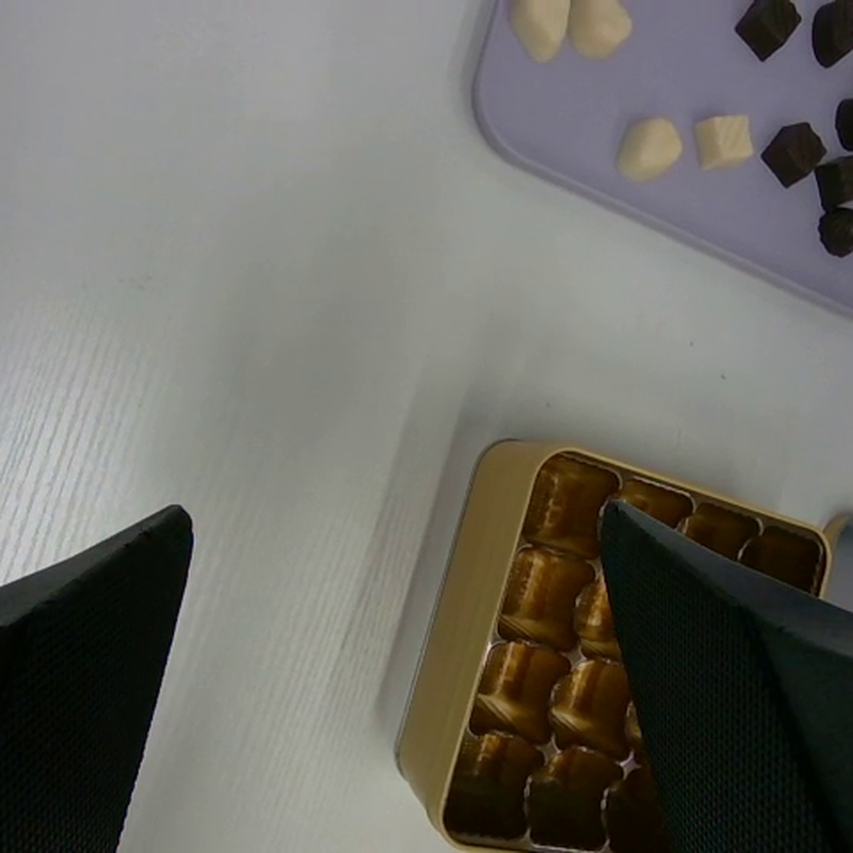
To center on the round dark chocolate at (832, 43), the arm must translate right.
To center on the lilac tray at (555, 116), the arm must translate right.
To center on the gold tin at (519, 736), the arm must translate right.
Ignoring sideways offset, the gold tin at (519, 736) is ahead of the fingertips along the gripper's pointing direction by 20 mm.
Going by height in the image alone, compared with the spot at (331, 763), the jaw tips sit higher.
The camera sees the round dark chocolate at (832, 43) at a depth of 399 mm.
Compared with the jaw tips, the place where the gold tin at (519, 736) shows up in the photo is lower.
